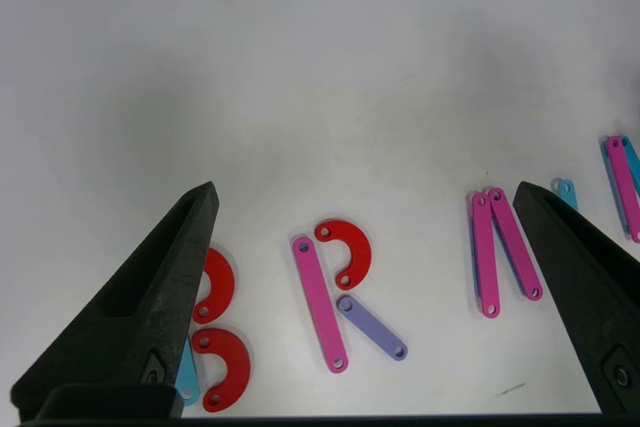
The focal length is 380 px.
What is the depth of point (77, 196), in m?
0.325
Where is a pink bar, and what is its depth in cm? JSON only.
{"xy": [307, 261], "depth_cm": 35.4}
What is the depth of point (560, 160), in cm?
43.8
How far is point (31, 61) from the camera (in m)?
0.325
